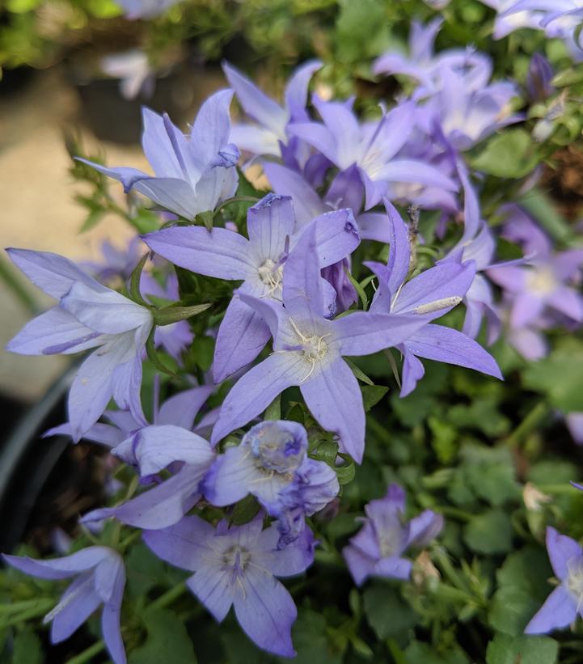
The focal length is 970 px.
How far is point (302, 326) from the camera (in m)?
0.146
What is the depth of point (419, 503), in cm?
21.3
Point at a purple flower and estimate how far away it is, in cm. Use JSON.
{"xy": [312, 353], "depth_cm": 14.5}
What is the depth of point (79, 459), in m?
0.262
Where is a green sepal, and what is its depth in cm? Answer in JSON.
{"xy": [177, 313], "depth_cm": 15.2}
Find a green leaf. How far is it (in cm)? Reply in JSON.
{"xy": [520, 589], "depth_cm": 19.1}
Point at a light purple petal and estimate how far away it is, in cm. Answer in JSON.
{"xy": [157, 502], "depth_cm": 14.6}
